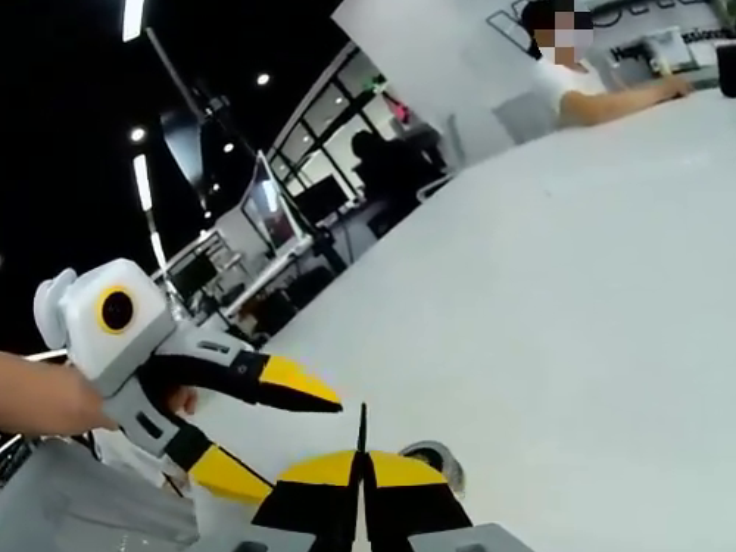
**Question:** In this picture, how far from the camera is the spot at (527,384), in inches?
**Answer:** 6.4 inches

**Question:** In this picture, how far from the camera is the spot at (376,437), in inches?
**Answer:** 7.9 inches

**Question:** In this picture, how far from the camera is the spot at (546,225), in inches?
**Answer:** 12.7 inches

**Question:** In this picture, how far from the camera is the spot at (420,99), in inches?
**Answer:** 84.0 inches

